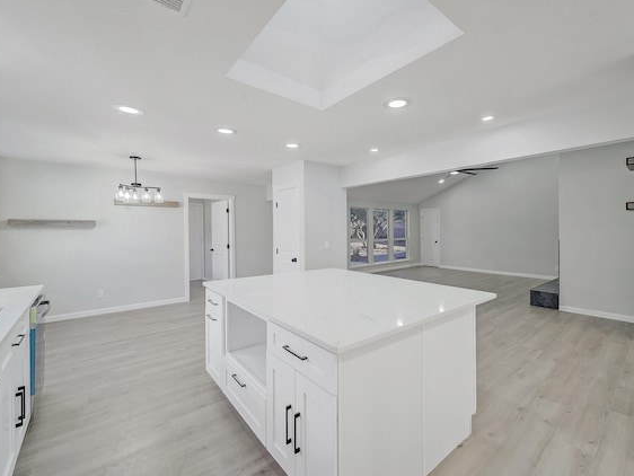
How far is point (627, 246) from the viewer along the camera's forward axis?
159 inches

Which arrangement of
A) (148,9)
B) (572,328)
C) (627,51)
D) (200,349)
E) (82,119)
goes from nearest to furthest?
(148,9)
(627,51)
(82,119)
(200,349)
(572,328)

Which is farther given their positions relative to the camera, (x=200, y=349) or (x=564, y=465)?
(x=200, y=349)

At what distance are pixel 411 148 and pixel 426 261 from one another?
275 inches

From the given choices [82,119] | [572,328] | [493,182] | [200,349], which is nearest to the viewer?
[82,119]

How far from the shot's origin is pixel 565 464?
5.44 feet

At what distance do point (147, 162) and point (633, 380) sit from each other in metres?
5.85

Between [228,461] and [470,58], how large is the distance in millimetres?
2676

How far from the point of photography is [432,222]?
380 inches

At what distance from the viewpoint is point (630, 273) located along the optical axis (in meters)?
4.01

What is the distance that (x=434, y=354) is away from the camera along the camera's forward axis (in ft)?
5.04

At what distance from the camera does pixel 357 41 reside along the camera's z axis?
1861 millimetres

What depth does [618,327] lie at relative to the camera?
3794 mm

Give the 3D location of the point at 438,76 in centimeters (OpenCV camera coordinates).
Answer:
(76, -103, 182)

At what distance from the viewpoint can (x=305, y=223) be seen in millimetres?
4134

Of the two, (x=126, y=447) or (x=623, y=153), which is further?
(x=623, y=153)

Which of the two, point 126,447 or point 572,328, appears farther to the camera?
point 572,328

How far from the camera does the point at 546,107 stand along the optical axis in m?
2.42

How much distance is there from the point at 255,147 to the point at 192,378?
2.46 metres

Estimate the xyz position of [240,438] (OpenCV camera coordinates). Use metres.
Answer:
(-0.49, 1.27, 1.83)

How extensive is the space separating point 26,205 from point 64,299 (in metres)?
1.41

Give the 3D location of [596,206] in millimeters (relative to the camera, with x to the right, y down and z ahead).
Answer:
(4032, -457, 4264)

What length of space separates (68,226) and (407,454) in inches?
200
